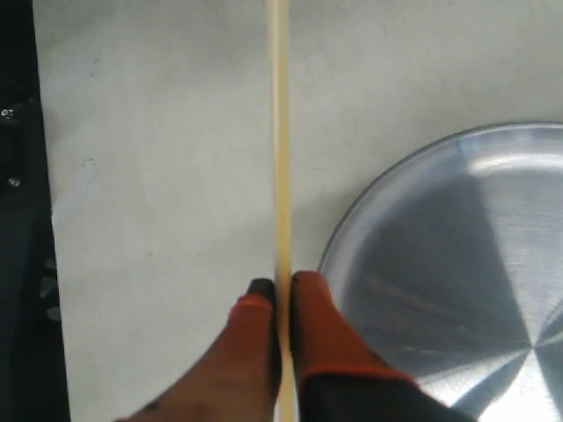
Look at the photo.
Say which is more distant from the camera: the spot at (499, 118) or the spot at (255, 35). The spot at (255, 35), I'd say.
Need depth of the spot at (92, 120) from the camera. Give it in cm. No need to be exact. I'd say 42 centimetres.
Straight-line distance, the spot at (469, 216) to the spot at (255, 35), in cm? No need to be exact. roughly 23 centimetres
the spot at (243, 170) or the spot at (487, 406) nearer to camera the spot at (487, 406)
